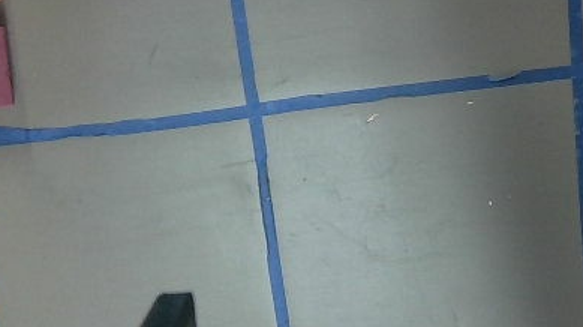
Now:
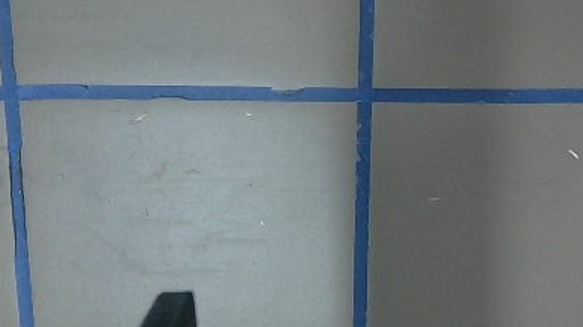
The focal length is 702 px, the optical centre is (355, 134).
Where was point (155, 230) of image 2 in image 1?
[391, 220]
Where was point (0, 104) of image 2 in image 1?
[246, 121]
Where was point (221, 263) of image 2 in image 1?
[455, 245]
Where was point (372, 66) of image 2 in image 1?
out of view
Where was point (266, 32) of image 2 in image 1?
[479, 24]
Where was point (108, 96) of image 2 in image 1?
[340, 102]
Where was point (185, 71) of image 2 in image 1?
[408, 70]
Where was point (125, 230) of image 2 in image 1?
[364, 223]
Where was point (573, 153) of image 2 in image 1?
out of view
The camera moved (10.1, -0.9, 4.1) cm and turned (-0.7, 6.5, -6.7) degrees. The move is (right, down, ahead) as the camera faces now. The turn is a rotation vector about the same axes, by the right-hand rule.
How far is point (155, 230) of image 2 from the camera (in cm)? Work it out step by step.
Same point in image 1: (391, 220)
Lens distortion: small
Corrected for the turn = (391, 220) rotated by (0.7, -6.5, 6.7) degrees = (302, 210)
Parallax in x = 302 − 155 = 147 px
Pixels from centre = 302 − 355 = -53 px
Depth = (focal length × move right − pixels from centre × move ahead) / parallax = (702 × 10.1 − (-53) × 4.1) / 147 = (7090.2 − (-217.3)) / 147 = 7307.5 / 147 = 49.7 cm
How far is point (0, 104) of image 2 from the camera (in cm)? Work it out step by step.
Same point in image 1: (246, 121)
Lens distortion: small
Corrected for the turn = (246, 121) rotated by (0.7, -6.5, 6.7) degrees = (166, 94)
Parallax in x = 166 − 0 = 166 px
Pixels from centre = 166 − 355 = -189 px
Depth = (focal length × move right − pixels from centre × move ahead) / parallax = (702 × 10.1 − (-189) × 4.1) / 166 = (7090.2 − (-774.9)) / 166 = 7865.1 / 166 = 47.4 cm
